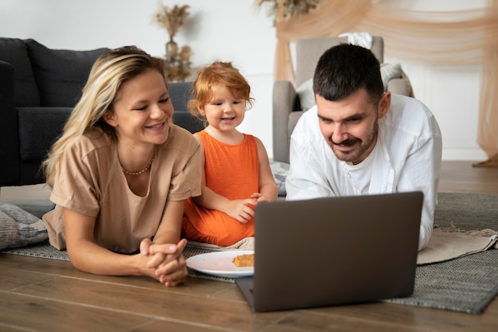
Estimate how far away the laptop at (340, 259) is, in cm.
123.0
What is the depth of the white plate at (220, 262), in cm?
160.5
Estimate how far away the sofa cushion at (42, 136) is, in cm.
272.5
